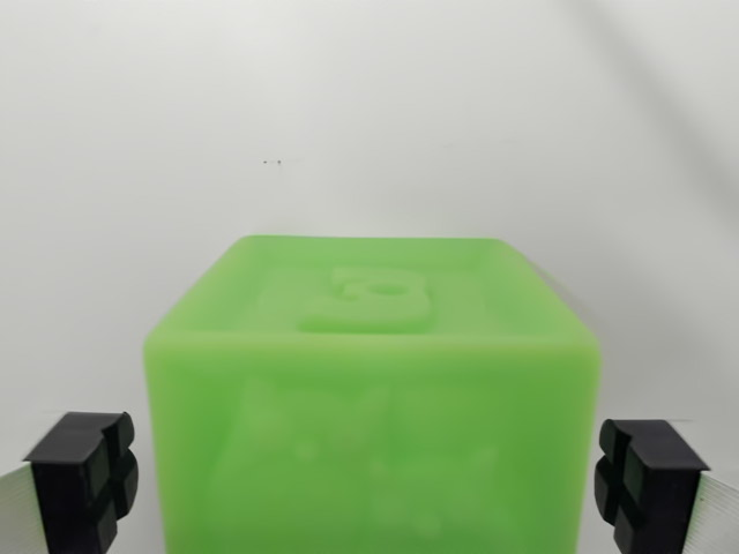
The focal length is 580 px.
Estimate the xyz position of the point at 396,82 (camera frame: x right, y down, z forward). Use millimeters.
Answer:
(3, -37, 111)

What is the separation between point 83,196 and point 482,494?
0.094 metres

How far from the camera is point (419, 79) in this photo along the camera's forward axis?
0.111 metres

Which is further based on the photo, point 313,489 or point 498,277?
point 498,277

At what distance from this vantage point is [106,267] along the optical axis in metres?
0.121

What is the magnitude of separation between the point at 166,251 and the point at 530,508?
0.277 feet

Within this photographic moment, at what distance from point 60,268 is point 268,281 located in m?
0.053

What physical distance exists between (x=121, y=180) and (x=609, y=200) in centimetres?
9.7

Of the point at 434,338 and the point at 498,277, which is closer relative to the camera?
the point at 434,338

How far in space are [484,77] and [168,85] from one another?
6.0 centimetres

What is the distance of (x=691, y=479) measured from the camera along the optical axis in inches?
3.49

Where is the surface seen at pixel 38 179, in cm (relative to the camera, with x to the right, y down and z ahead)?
(-6.7, -2.0, 11.6)

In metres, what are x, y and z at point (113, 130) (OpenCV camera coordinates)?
(-0.051, -0.029, 0.113)

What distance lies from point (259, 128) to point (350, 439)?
0.066 metres

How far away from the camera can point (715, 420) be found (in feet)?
0.433

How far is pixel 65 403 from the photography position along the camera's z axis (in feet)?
0.425

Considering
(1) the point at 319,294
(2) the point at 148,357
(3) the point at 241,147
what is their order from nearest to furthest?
1. (2) the point at 148,357
2. (1) the point at 319,294
3. (3) the point at 241,147

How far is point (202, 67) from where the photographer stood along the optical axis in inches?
4.34

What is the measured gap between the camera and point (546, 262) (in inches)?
4.78

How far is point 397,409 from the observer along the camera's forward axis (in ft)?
0.241

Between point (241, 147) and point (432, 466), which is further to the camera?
point (241, 147)

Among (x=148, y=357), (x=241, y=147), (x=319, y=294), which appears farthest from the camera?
(x=241, y=147)

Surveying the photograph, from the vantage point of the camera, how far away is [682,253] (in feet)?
0.398
